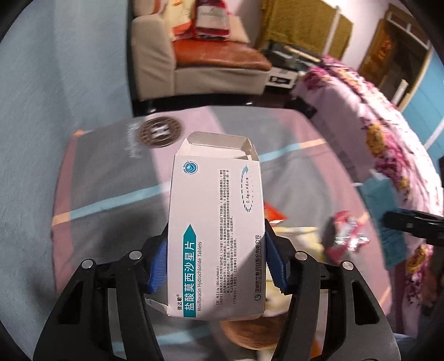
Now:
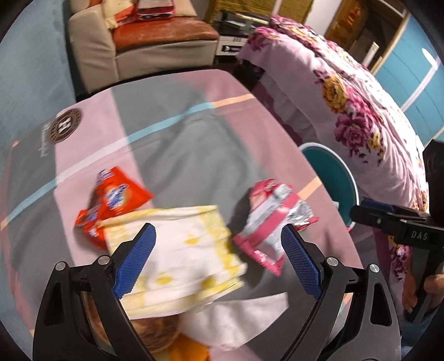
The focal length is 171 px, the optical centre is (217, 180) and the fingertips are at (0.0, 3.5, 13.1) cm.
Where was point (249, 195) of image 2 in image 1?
[332, 221]
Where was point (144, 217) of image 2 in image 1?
[279, 233]
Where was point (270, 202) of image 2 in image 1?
[347, 226]
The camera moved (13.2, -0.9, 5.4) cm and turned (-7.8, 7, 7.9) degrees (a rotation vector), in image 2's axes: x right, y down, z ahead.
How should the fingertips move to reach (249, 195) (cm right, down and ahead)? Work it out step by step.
Match in image 1: (332, 221)
Lens distortion: too large to triangulate
Estimated depth ≈ 21.8 cm
Right of the camera ≈ 4.3 cm
Down from the camera ≈ 1.8 cm
From the fingertips = (right, down, depth) - fingertips = (4.3, 1.8, 21.8) - (0.0, 3.5, 13.1) = (4.3, -1.7, 8.7) cm
Between the fingers? no
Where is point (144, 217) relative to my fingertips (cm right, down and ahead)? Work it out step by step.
Match in image 1: (279, 233)
Lens distortion: too large to triangulate
Estimated depth ≈ 15.8 cm
Right of the camera ≈ -7.2 cm
Down from the camera ≈ 3.7 cm
From the fingertips = (right, down, depth) - fingertips = (-7.2, 3.7, 15.8) - (0.0, 3.5, 13.1) = (-7.2, 0.2, 2.7) cm
Between the fingers? no
